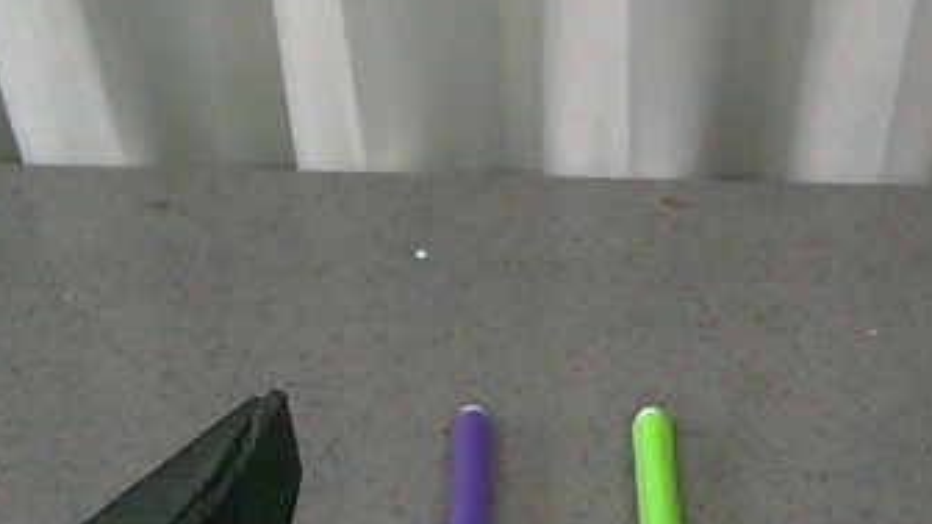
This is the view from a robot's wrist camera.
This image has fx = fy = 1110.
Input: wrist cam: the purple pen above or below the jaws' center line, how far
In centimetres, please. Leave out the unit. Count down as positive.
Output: +23.5
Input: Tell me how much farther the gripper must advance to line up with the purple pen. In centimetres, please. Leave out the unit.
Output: 23.4
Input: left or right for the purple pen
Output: left
